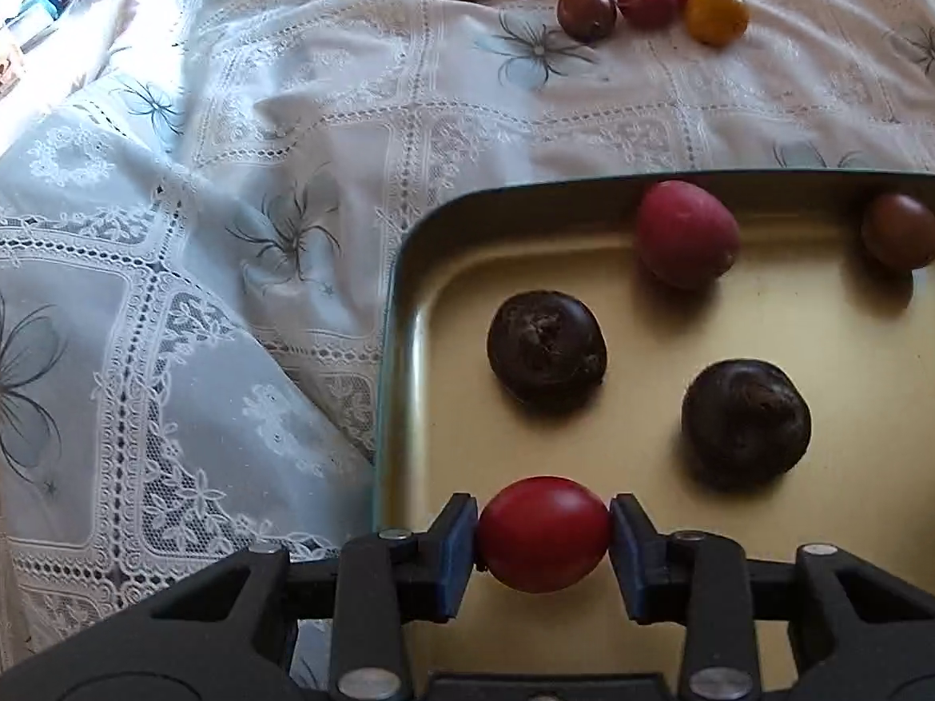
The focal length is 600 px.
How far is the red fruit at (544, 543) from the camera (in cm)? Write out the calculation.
Actual size ≈ 2.9 cm
Endpoints: (544, 475), (544, 593)
Size in pixels = 593 - 475 = 118 px
Distance = focal length · actual size / size in pixels = 600 · 2.9 / 118 = 14.7 cm
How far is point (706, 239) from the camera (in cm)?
21.2
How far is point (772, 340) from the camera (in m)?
0.23
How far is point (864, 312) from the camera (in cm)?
23.0
